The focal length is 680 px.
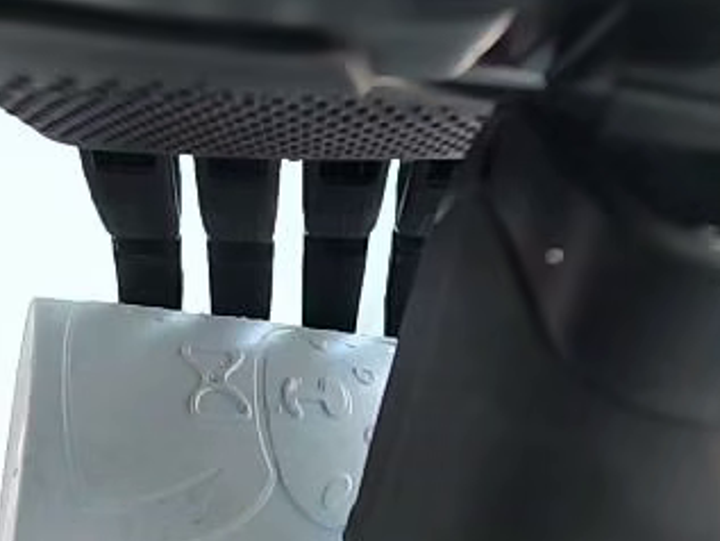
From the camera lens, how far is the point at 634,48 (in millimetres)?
50

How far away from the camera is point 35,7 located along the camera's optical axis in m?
0.051

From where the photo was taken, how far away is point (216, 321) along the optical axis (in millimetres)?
109

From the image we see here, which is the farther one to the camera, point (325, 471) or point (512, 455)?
point (325, 471)

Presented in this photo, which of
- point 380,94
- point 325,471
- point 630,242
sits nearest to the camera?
point 630,242

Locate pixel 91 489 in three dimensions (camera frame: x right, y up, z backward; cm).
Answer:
(-3.8, -3.1, -9.2)

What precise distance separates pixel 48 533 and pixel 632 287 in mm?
83

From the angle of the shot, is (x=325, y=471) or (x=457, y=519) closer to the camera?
(x=457, y=519)

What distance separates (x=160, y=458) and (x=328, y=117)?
0.188 feet

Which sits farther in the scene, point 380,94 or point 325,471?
point 325,471

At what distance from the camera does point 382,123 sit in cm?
7.0

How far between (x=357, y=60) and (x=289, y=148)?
2.7 cm

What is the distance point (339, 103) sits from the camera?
0.219 feet

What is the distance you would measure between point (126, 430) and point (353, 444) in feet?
0.115

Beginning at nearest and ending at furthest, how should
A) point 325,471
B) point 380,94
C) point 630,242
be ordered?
point 630,242
point 380,94
point 325,471

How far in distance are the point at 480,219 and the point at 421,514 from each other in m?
0.025

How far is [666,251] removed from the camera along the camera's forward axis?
1.75 inches

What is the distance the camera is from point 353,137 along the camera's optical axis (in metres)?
0.074

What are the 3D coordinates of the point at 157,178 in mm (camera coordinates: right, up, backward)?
(-34, 15, -114)

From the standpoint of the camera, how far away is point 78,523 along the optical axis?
0.090 m

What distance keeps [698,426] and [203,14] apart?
4.5 centimetres

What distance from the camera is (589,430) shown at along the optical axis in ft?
0.157

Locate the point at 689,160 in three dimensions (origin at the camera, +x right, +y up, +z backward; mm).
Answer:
(22, 7, -49)
